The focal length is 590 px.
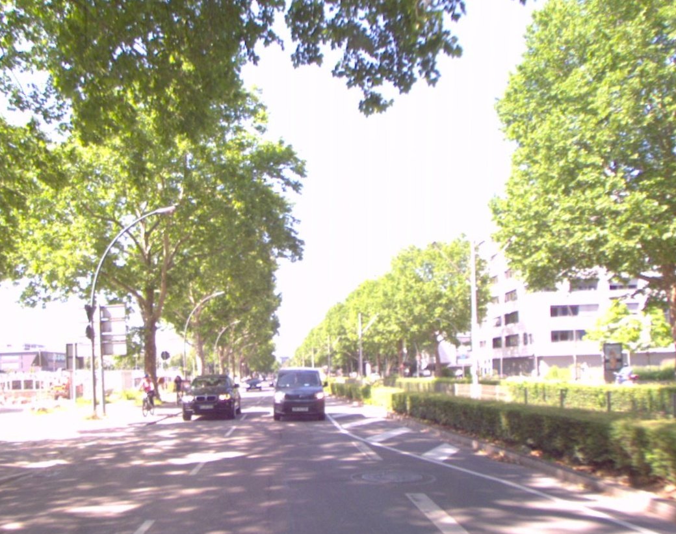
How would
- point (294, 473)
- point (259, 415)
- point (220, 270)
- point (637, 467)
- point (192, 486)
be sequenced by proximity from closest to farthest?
point (637, 467) → point (192, 486) → point (294, 473) → point (259, 415) → point (220, 270)

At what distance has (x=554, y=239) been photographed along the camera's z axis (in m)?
33.4

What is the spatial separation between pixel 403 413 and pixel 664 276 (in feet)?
76.9

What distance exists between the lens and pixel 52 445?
14137 mm

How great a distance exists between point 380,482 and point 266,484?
1679 mm

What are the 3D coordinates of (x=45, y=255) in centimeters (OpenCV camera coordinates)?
(-1309, -49, 2570)

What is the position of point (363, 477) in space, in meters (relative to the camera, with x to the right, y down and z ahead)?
(0.37, 3.25, 8.81)

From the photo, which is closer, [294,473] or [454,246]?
[294,473]

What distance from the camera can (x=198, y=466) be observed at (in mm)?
10376

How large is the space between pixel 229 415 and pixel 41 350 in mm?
10990

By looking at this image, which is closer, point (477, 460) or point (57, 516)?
point (57, 516)

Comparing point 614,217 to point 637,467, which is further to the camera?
point 614,217

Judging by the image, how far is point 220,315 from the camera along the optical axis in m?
61.7

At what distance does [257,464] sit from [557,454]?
202 inches

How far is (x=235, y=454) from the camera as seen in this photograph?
39.2ft

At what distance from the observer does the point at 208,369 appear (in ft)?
191

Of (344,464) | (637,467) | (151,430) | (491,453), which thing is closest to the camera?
(637,467)

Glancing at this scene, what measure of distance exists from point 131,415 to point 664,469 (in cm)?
2151

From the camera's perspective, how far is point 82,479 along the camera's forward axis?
9.42 m

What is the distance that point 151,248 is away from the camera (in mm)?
34626

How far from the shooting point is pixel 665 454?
6723 mm

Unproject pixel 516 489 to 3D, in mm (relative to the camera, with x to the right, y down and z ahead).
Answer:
(2415, 3050, 7944)

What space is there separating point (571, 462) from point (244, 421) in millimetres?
13609
